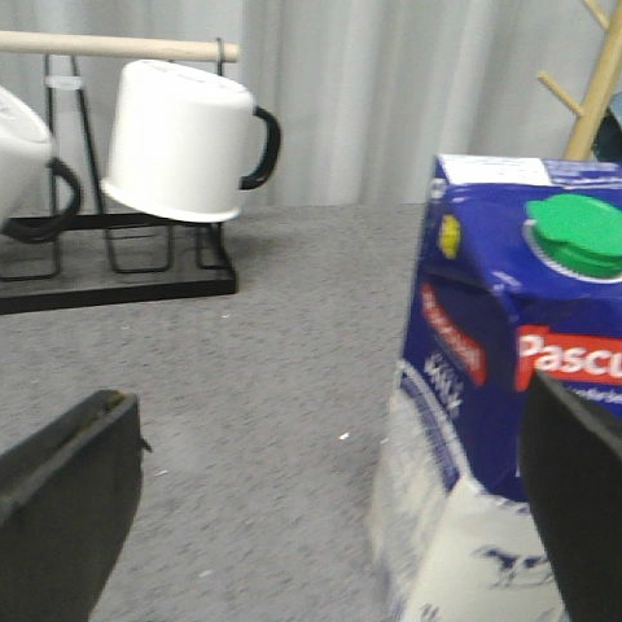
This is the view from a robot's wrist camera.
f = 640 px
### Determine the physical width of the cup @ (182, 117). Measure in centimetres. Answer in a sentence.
I'd put it at 12.7 cm.

